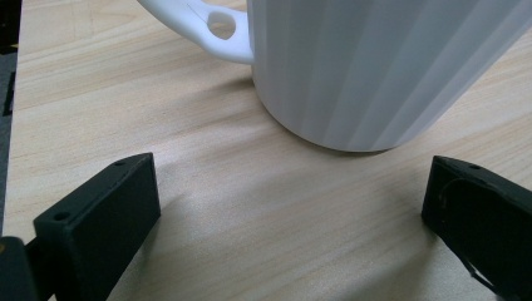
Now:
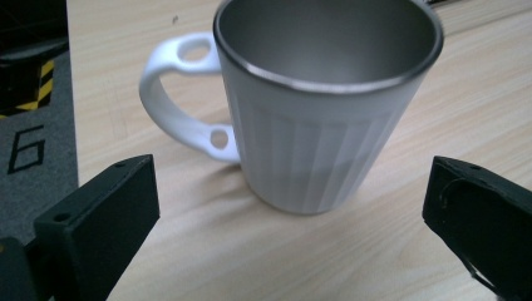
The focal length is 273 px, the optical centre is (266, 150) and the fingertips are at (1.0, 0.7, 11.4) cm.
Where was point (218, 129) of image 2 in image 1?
[222, 12]
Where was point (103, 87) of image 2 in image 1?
out of view
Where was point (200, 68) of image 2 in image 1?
out of view
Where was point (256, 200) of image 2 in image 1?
[275, 128]
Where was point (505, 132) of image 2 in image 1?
out of view
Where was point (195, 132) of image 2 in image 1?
[184, 7]
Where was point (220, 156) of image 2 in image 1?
[222, 49]
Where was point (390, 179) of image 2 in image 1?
[479, 115]
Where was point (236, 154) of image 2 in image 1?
[247, 51]
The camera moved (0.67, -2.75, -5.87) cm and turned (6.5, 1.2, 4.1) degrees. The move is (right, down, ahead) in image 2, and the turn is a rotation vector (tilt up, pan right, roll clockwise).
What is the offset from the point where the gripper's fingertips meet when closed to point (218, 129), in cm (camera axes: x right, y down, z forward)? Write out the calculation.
In image 1: (222, 12)
Lens distortion: small
With the camera's turn undone = (222, 12) rotated by (-6.5, -1.2, -4.1) degrees = (210, 52)
Parallax in y = 52 − 129 = -77 px
Pixels from centre = 52 − 150 = -98 px
Depth = (focal length × move down − pixels from centre × move ahead) / parallax = (273 × (-2.75) − (-98) × (-5.87)) / (-77) = (-750.75 − 575.26) / (-77) = -1326.01 / (-77) = 17.2 cm
Right of the camera = (x − centre x) × depth / focal length = (218 − 266) × 17.2 / 273 = -3.0 cm
Down from the camera = (y − centre y) × depth / focal length = (129 − 150) × 17.2 / 273 = -1.3 cm
Offset = (right, down, depth) − fingertips = (-3.0, -1.3, 17.2) − (1.0, 0.7, 11.4) = (-4.0, -2.0, 5.8) cm
Between the fingers? no
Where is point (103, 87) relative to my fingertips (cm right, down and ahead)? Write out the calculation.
In image 1: out of view, so can't triangulate
Estimated depth ≈ 23.9 cm
Right of the camera ≈ -14.4 cm
Down from the camera ≈ -5.6 cm
Offset = (right, down, depth) − fingertips = (-14.4, -5.6, 23.9) − (1.0, 0.7, 11.4) = (-15.4, -6.3, 12.5) cm
Between the fingers? no
